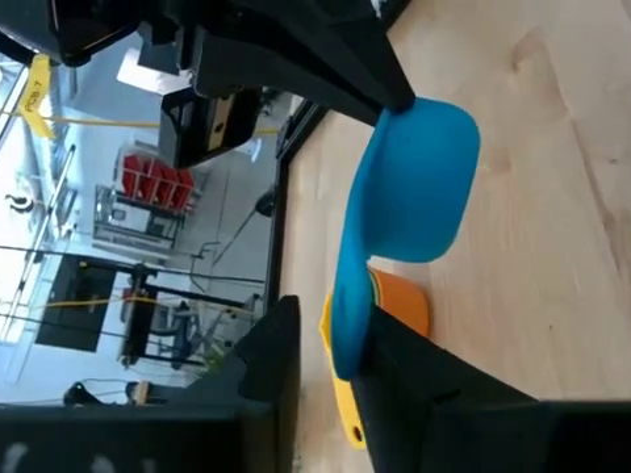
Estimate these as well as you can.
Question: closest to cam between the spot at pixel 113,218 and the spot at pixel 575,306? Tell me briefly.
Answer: The spot at pixel 575,306, it seems.

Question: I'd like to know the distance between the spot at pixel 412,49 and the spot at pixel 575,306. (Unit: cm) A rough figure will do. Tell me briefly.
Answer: ~35 centimetres

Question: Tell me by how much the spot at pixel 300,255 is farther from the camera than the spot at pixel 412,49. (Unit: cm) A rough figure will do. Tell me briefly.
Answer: Just about 15 centimetres.

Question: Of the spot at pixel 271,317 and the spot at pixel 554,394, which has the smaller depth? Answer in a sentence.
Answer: The nearer one is the spot at pixel 271,317.

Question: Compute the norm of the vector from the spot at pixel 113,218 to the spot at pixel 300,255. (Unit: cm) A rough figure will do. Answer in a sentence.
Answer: I get 401 centimetres.

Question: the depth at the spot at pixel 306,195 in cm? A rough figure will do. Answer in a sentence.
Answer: The spot at pixel 306,195 sits about 67 centimetres away.

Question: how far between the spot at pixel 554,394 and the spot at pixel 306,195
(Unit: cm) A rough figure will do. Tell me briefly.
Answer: approx 48 centimetres

